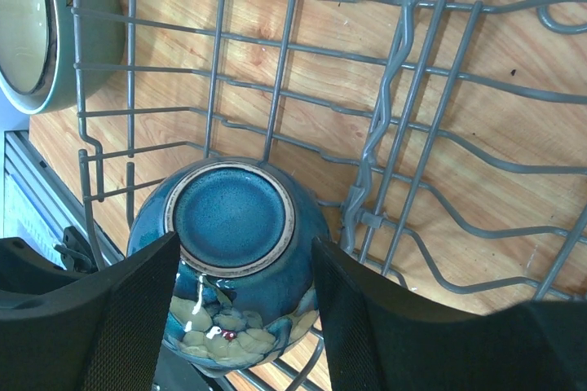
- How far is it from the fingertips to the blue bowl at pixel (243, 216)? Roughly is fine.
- The gap is 2cm.
